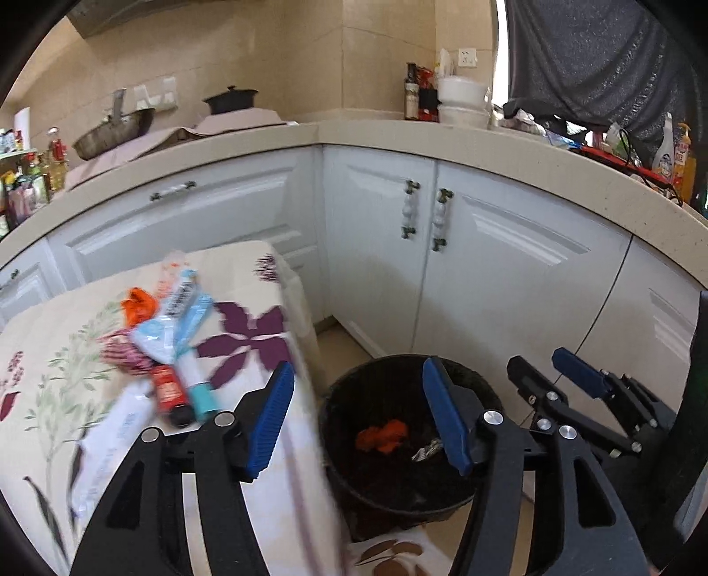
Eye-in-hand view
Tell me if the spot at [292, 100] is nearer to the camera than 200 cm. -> yes
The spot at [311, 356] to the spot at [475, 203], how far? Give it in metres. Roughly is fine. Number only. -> 0.45
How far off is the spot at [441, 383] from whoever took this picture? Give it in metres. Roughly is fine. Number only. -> 0.09
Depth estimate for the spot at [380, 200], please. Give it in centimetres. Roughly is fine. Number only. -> 58
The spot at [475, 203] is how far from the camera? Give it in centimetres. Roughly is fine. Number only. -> 39
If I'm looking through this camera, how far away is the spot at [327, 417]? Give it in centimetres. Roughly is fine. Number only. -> 36
